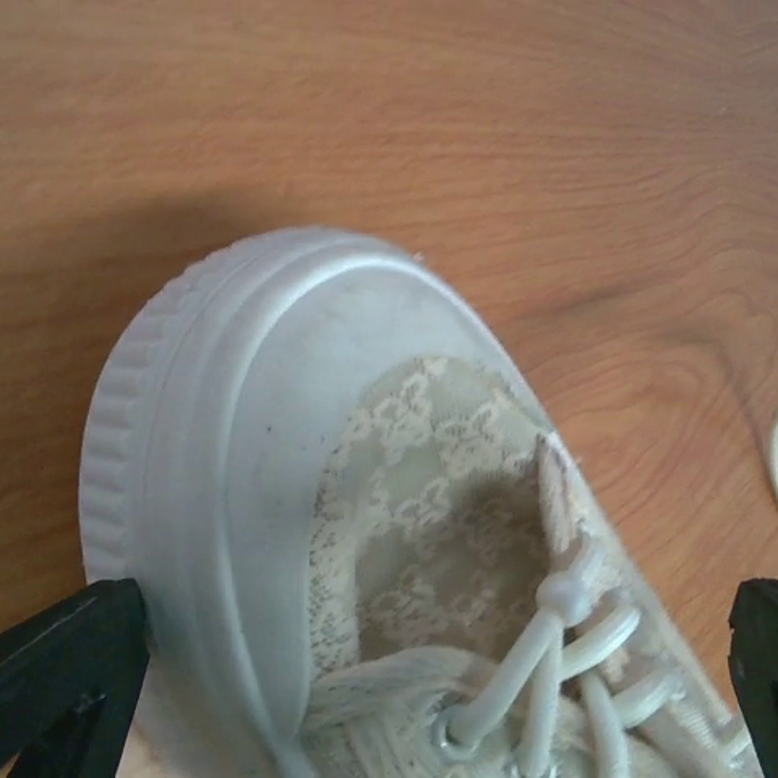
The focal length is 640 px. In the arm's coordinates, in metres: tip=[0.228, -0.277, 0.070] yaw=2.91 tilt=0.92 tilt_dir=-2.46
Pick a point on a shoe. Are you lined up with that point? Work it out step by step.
Shoe: at (391, 584)
Going straight down, the gripper lands at: (393, 614)
Error right in the image ~ 0.000 m
Error up in the image ~ 0.005 m
Image right, in the arm's axes = (cos(yaw), sin(yaw)) = (cos(2.91), sin(2.91)) = (-0.973, 0.230)
Image up, in the arm's axes = (-sin(yaw), cos(yaw)) = (-0.230, -0.973)
Move = error right * image right + error up * image up = 0.000 * (-0.973, 0.230) + 0.005 * (-0.230, -0.973) = (-0.001, -0.005) m
New position = tip + move = (0.228, -0.277) + (-0.001, -0.005) = (0.227, -0.282) m
Length of the move = sqrt((-0.001)**2 + (-0.005)**2) = 0.005 m
Lined up (within 0.02 m)? 0.005 < 0.02, so yes
